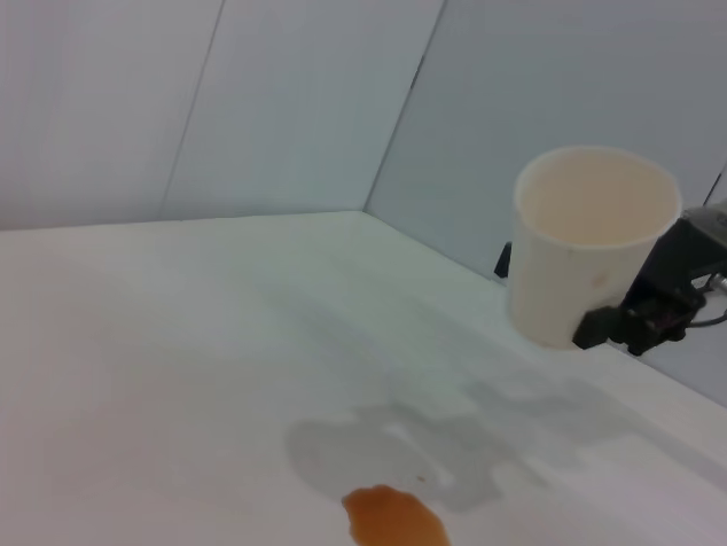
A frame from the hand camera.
viewer distance to the surface at column 109, row 519 (centimeters): 29.7
the surface at column 718, row 161 depth (centimeters): 79.4
dist the surface at column 314, row 504 to the surface at column 718, row 161 (centimeters): 65.2
camera-to-surface at column 220, row 177 distance (centimeters): 70.1
the surface at column 109, row 519 → the surface at column 304, row 55 length (centimeters): 54.1
